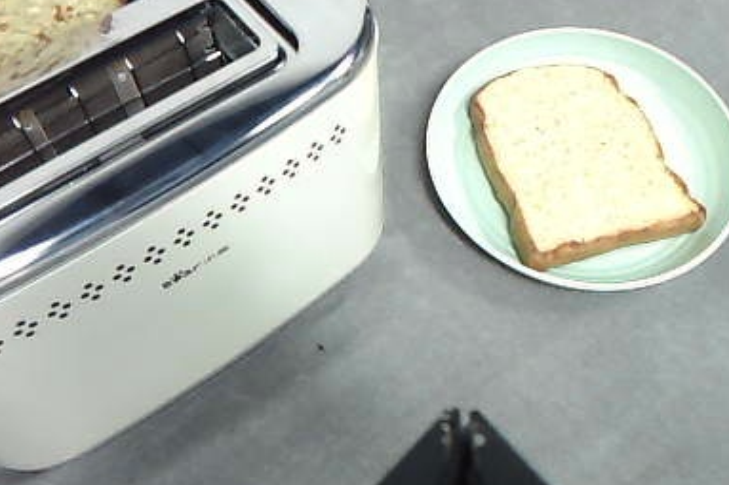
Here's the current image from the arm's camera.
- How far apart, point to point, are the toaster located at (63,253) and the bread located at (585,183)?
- Approx. 317 millimeters
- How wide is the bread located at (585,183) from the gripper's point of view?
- Approx. 112 millimeters
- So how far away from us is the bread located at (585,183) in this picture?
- Approx. 537 millimeters
